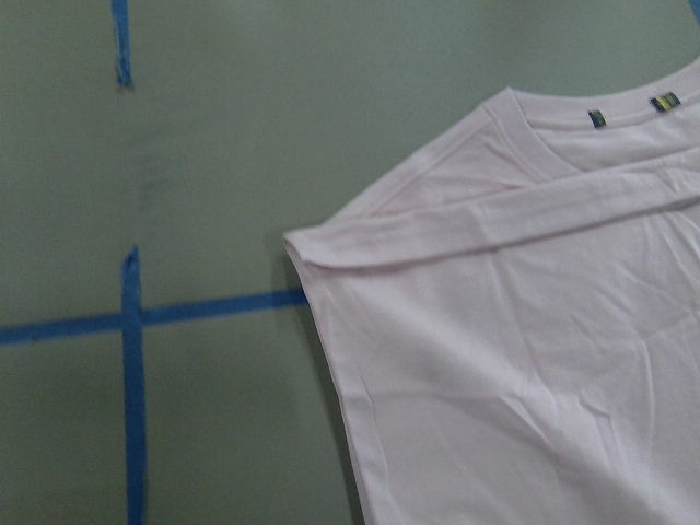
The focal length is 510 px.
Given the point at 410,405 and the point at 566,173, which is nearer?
the point at 410,405

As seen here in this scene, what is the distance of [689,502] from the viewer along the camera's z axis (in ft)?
0.853

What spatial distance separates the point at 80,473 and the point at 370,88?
0.271 metres

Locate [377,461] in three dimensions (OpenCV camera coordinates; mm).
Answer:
(14, 99, 259)

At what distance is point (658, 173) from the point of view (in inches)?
12.54

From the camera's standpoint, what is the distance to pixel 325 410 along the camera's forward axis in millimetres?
265

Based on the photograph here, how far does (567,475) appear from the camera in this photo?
0.260 m

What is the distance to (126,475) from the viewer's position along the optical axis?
0.251 metres

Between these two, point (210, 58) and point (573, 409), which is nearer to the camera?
point (573, 409)

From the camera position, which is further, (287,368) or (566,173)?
(566,173)

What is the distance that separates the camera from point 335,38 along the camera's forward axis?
334mm

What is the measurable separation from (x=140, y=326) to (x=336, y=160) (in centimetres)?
14.6

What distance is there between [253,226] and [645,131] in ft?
0.843

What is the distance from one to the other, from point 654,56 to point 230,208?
0.304 metres

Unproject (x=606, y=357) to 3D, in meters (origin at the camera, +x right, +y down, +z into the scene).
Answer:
(0.142, 0.051, 0.282)

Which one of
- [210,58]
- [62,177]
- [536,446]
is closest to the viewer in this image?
[536,446]

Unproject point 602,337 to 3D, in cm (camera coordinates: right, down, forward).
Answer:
(14.1, 4.0, 28.5)

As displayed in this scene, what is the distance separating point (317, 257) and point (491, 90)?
16.2 cm

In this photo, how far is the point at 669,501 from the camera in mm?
259

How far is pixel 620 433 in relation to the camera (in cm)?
26.9

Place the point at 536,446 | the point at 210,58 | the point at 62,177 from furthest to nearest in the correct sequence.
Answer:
the point at 210,58
the point at 62,177
the point at 536,446

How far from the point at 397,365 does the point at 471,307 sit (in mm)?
54

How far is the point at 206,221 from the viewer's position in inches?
11.50
